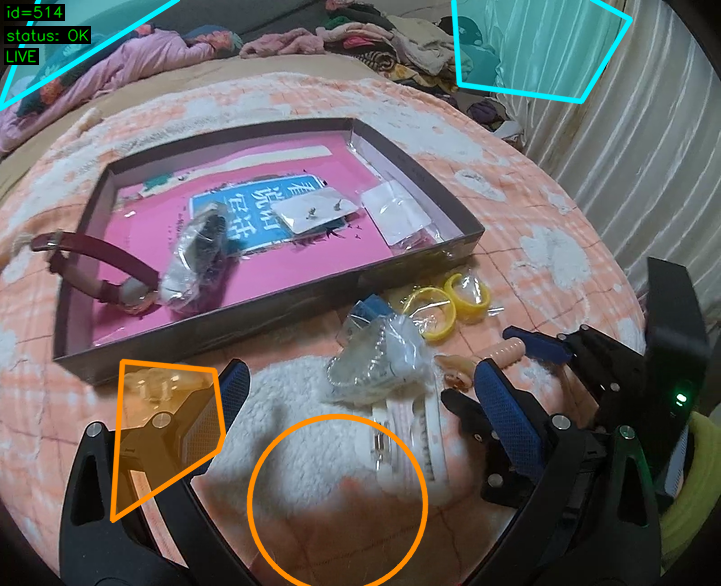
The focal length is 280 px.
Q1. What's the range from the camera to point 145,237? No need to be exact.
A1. 7 inches

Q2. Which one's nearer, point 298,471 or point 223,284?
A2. point 298,471

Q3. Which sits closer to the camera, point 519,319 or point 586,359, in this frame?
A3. point 586,359

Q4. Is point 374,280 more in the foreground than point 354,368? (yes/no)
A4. no

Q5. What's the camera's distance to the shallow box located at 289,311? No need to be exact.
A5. 6 inches

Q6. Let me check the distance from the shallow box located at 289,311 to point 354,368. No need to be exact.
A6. 2 inches

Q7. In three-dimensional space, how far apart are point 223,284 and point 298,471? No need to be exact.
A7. 5 inches

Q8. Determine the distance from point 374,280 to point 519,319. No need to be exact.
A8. 5 inches

